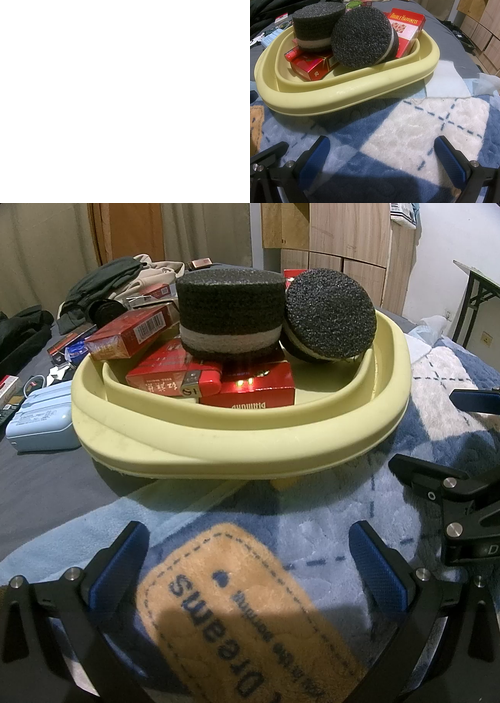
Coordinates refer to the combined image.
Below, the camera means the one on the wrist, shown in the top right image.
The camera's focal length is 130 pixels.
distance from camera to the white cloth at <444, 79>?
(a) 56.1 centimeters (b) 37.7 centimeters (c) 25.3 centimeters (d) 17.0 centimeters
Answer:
d
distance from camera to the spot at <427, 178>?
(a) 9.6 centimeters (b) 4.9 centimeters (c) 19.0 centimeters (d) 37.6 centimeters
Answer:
a
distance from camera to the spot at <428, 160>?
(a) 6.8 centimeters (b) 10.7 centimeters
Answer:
b
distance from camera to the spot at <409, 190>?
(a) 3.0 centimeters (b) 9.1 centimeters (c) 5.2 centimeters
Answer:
b
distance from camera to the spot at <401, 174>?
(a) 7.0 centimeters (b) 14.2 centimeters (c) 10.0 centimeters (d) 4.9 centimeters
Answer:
c
